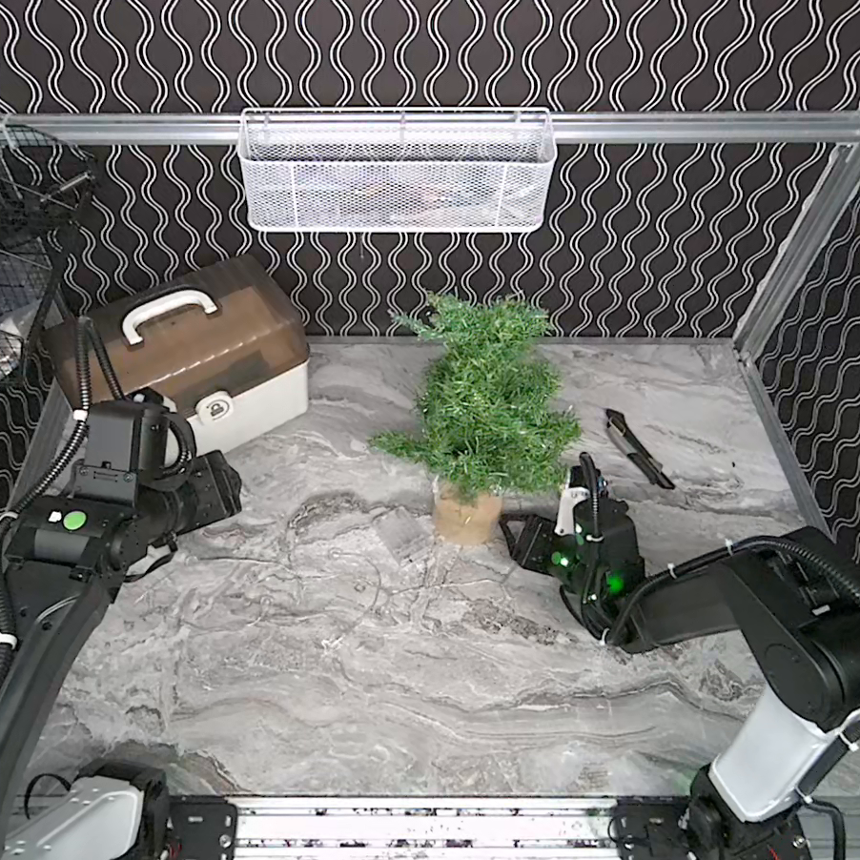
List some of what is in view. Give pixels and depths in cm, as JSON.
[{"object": "small green christmas tree", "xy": [492, 422], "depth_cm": 76.1}, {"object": "black grey utility knife", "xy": [621, 435], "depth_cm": 108.7}]
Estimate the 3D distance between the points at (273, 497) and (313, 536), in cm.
8.7
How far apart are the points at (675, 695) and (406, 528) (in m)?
0.390
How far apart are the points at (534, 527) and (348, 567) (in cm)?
25.9
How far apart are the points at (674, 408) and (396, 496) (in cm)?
48.7
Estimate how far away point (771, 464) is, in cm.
107.3
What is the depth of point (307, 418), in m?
1.120
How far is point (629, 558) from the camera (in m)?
0.769
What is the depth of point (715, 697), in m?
0.858
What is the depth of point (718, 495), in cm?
103.5
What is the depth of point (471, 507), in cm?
96.3
